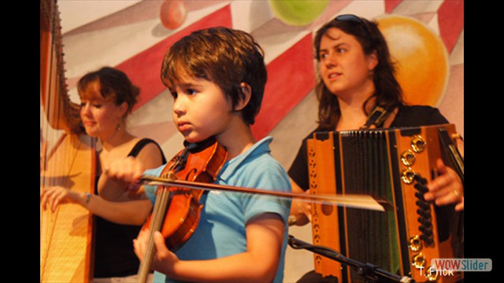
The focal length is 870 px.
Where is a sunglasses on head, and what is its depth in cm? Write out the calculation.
Position in the image: (353, 20)
Opposite edges: (339, 15), (370, 33)
Span in the image = √((370 - 339)² + (33 - 15)²) = 36 px
True span ≈ 9.8 cm
Depth = focal length · true span / span in the image = 870 · 9.8 / 36 = 236.8 cm
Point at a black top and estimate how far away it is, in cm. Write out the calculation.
Position in the image: (398, 121)
Opposite edges: (288, 171), (436, 108)
Span in the image = √((436 - 288)² + (171 - 108)²) = 161 px
True span ≈ 43.0 cm
Depth = focal length · true span / span in the image = 870 · 43.0 / 161 = 232.4 cm
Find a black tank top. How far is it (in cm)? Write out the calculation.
Position in the image: (116, 239)
Opposite edges: (107, 277), (143, 138)
Span in the image = √((143 - 107)² + (277 - 138)²) = 144 px
True span ≈ 40.3 cm
Depth = focal length · true span / span in the image = 870 · 40.3 / 144 = 243.5 cm
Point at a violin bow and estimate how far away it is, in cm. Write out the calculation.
Position in the image: (319, 199)
Opposite edges: (142, 180), (392, 206)
Span in the image = √((392 - 142)² + (206 - 180)²) = 251 px
True span ≈ 54.2 cm
Depth = focal length · true span / span in the image = 870 · 54.2 / 251 = 187.9 cm
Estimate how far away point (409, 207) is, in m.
2.16
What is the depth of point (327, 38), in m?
2.44
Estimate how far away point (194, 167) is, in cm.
201.2
